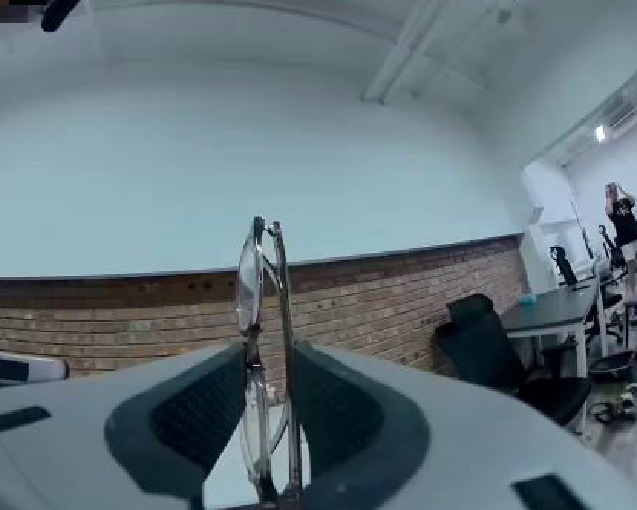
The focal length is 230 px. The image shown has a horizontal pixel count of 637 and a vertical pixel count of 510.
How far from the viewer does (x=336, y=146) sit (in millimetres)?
1447

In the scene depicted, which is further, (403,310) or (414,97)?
(414,97)

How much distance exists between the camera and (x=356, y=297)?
1.331 m

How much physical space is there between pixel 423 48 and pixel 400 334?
2.034 metres

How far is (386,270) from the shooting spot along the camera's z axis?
4.811ft

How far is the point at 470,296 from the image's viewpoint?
4.760 ft

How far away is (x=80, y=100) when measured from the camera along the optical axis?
0.801m

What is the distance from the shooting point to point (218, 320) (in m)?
1.019

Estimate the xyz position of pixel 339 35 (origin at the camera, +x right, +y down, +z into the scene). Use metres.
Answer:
(0.248, -1.730, 1.409)

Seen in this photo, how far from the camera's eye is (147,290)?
91.8 cm

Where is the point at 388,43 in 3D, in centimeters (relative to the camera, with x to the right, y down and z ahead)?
(69.6, -179.3, 155.0)

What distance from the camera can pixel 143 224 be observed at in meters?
0.856

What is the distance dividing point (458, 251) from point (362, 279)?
98.0cm

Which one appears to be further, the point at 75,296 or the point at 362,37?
the point at 362,37

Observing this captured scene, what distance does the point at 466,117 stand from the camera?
2.569 metres

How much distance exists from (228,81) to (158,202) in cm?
107.2

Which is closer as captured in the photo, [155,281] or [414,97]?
[155,281]

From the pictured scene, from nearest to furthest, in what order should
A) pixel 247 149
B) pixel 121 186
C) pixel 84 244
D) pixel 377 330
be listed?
pixel 84 244
pixel 121 186
pixel 247 149
pixel 377 330

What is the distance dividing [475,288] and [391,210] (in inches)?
40.14

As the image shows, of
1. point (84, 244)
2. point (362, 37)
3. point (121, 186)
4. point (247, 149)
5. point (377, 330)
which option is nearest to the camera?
point (84, 244)

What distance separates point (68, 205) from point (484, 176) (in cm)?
334.6

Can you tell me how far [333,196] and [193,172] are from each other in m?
0.779

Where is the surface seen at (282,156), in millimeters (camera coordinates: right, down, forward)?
(-198, -570, 1258)
